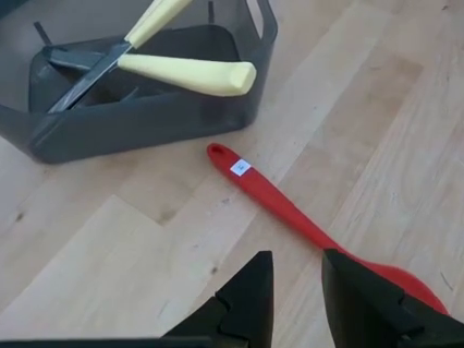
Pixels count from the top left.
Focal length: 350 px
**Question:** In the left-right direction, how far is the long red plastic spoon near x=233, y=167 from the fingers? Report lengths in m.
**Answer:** 0.031 meters left, more or less.

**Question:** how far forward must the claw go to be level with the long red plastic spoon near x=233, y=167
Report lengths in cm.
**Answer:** 14.6 centimeters or so.

